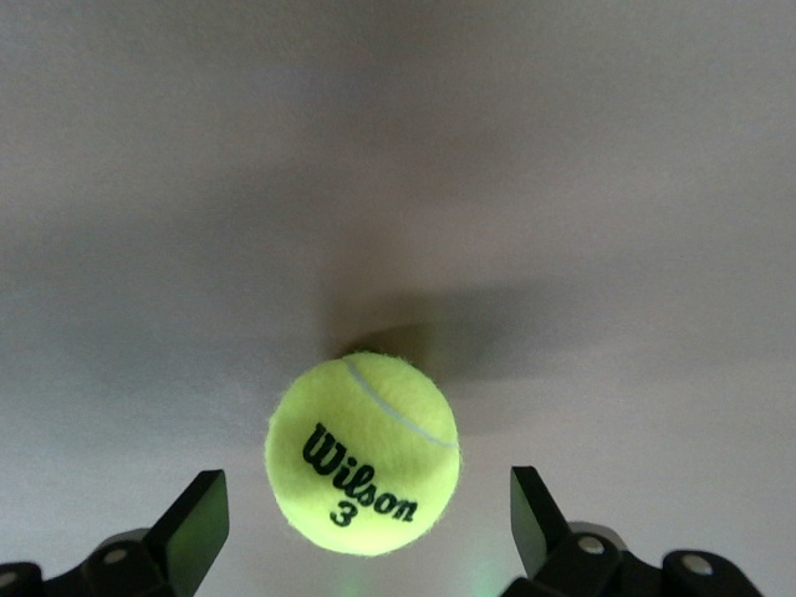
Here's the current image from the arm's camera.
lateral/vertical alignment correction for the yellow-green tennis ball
Left by 0.0 cm / up by 1.5 cm
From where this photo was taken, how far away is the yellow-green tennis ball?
14.1 cm
